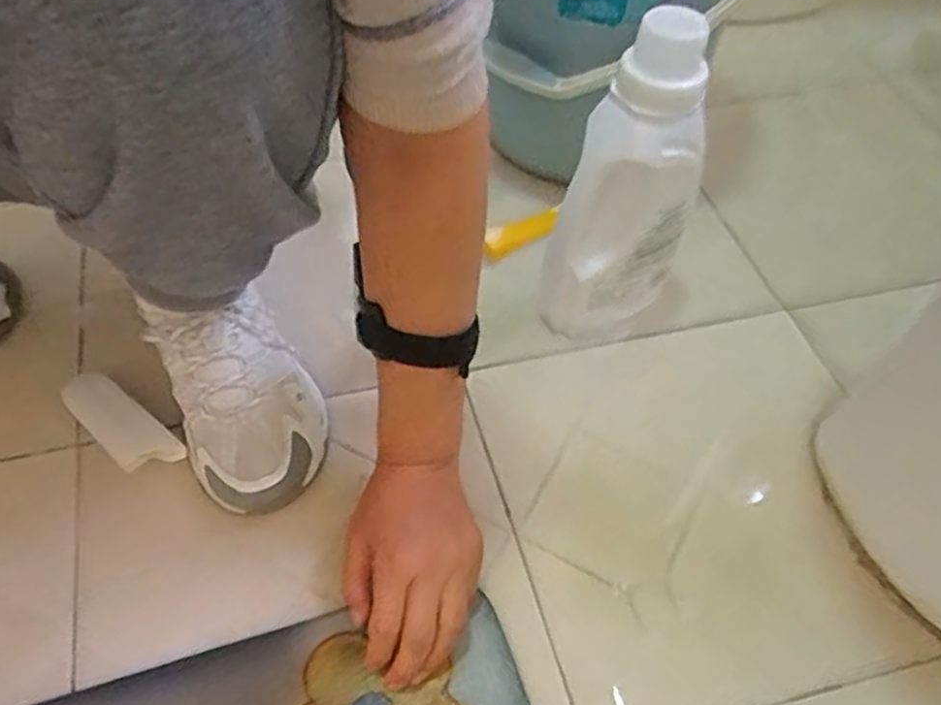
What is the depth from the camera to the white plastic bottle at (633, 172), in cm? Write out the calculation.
Opposite edges: (691, 8), (580, 341)
True size across the view: about 25.4 cm
Size in pixels = sqrt((691 - 580)^2 + (341 - 8)^2) = 351 px
Focal length: about 740 px
Distance from the camera = focal length * true size / size in pixels = 740 * 25.4 / 351 = 53.5 cm
